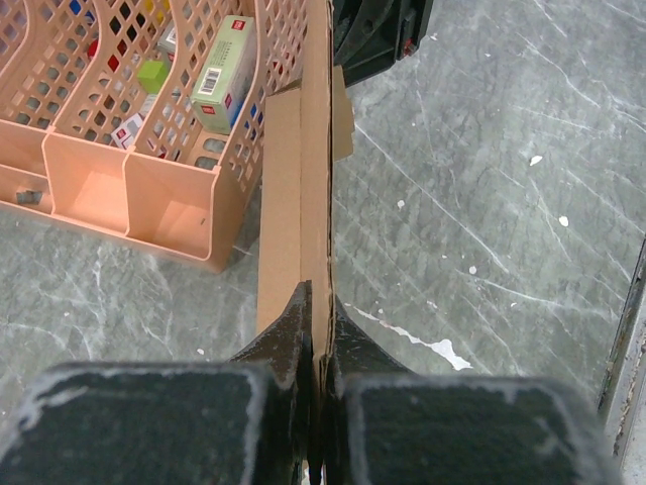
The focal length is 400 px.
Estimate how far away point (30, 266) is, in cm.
39.5
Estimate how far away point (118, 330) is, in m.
0.369
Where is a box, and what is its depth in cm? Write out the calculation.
Position in the image: (223, 85)
Opposite edges: (205, 127), (251, 18)
Apparent span = sqrt((251 - 205)**2 + (127 - 18)**2) = 118 px
True span ~ 12.3 cm
Depth = focal length * true span / apparent span = 400 * 12.3 / 118 = 41.7 cm
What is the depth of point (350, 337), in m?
0.096
